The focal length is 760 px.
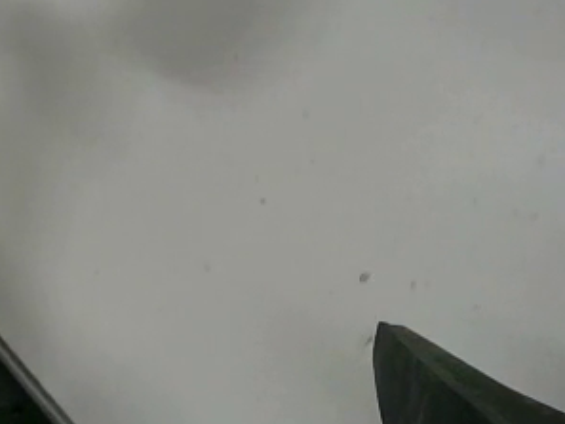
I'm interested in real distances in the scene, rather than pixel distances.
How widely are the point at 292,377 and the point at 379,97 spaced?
135mm

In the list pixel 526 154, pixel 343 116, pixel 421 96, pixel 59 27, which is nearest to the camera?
pixel 526 154

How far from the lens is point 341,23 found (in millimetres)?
328

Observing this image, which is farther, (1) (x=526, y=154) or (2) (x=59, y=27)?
(2) (x=59, y=27)

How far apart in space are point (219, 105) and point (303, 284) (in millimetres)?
104

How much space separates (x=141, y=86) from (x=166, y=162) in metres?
0.05

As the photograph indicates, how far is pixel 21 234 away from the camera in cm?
55.5

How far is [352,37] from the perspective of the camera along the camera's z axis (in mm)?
323

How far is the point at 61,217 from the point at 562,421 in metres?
0.45

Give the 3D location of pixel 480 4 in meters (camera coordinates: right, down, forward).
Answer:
(0.070, -0.074, 0.281)

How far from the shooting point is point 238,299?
14.92 inches

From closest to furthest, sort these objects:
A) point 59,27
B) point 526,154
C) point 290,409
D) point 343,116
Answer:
1. point 526,154
2. point 343,116
3. point 290,409
4. point 59,27

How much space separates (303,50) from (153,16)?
12.1 centimetres

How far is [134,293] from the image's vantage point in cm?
44.7

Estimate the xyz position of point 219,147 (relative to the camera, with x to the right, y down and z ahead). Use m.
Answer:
(-0.033, -0.033, 0.387)

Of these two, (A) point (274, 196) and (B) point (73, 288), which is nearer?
(A) point (274, 196)

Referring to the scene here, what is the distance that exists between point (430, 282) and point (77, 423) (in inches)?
12.18

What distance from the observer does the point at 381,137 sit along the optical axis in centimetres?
31.4

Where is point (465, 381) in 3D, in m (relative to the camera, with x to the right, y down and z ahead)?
(0.026, 0.025, 0.112)

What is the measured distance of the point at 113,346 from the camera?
0.47m

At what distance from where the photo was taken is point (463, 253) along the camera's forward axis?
0.945 feet

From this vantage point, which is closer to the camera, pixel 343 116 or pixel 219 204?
pixel 343 116

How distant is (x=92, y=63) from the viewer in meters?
0.47
